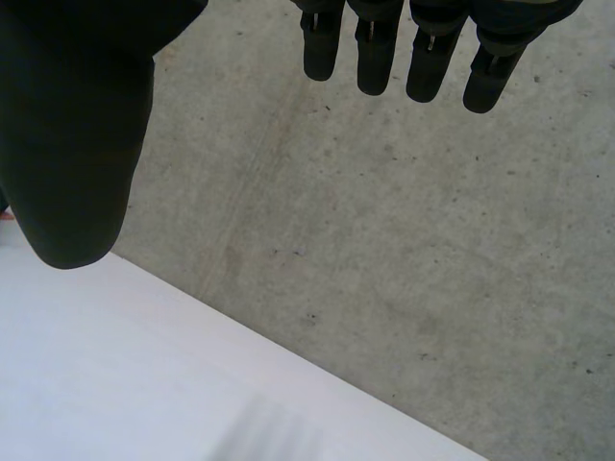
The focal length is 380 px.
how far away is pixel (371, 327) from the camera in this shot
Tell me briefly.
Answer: From the lens, pixel (371, 327) is about 0.663 meters away.
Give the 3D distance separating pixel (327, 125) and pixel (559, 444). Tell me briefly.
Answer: The estimated distance from pixel (559, 444) to pixel (327, 125) is 0.652 meters.
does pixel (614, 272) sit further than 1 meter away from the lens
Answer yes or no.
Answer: no
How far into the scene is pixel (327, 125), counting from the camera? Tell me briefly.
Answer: The scene depth at pixel (327, 125) is 0.666 meters.
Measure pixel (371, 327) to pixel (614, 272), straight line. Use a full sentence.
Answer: The vector from pixel (371, 327) to pixel (614, 272) has a length of 0.389 meters.
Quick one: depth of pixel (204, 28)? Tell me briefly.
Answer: The camera sees pixel (204, 28) at a depth of 0.705 meters.
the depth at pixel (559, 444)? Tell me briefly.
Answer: In camera coordinates, pixel (559, 444) has a depth of 0.608 meters.
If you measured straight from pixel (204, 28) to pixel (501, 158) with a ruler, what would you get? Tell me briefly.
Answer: Pixel (204, 28) and pixel (501, 158) sit about 0.579 meters from each other.
